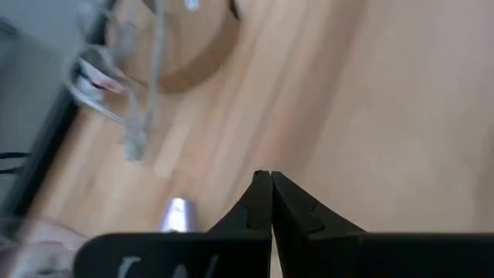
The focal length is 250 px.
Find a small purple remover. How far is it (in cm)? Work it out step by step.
Pixel: (178, 212)
Endpoints: (164, 215), (195, 215)
Span in the image = 195 - 164 = 31 px
True span: about 2.8 cm
Depth = focal length * true span / span in the image = 250 * 2.8 / 31 = 22.6 cm
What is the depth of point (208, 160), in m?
0.234
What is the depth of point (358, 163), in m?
0.196
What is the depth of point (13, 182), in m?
0.277
